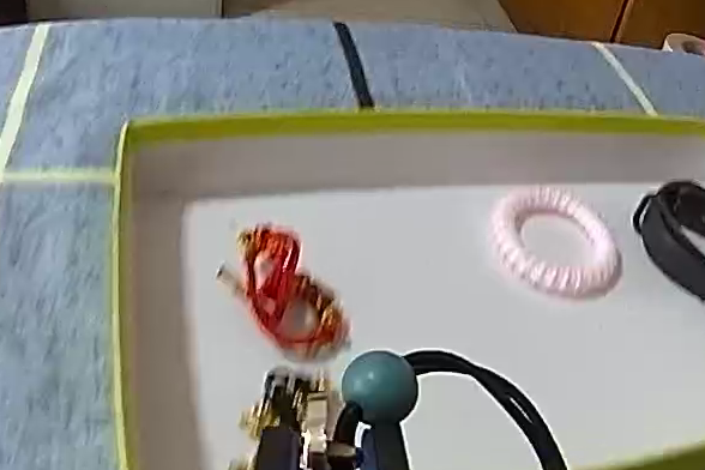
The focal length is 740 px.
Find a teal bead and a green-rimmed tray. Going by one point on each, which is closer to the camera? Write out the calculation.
Teal bead: pixel (380, 383), depth ≈ 12.2 cm
Green-rimmed tray: pixel (698, 446), depth ≈ 17.7 cm
Compare the depths: 12.2 < 17.7
Closer: teal bead
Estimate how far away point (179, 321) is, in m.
0.229
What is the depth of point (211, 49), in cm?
34.6
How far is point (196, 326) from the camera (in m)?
0.228
